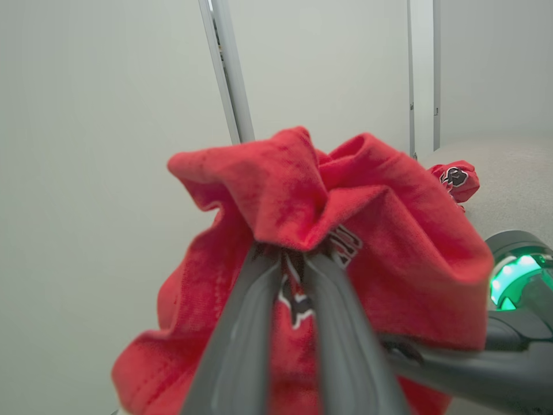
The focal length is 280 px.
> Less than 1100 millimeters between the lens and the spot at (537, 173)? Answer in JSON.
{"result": true}
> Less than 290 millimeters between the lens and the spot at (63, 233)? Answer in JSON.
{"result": false}
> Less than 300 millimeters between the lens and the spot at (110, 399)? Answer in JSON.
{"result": false}
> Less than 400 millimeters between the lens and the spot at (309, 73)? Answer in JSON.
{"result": false}
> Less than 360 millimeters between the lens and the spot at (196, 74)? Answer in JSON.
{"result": false}
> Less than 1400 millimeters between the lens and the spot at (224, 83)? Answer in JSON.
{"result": true}
